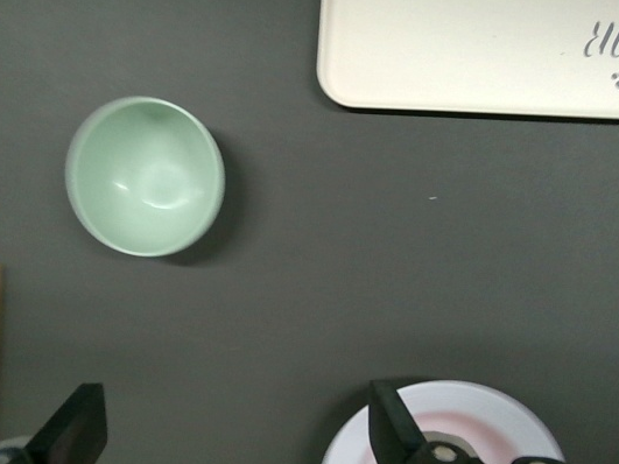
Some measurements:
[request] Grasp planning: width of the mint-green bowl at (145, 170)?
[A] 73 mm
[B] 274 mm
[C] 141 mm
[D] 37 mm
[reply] [C] 141 mm
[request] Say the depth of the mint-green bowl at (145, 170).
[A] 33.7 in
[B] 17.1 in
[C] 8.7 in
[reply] [B] 17.1 in
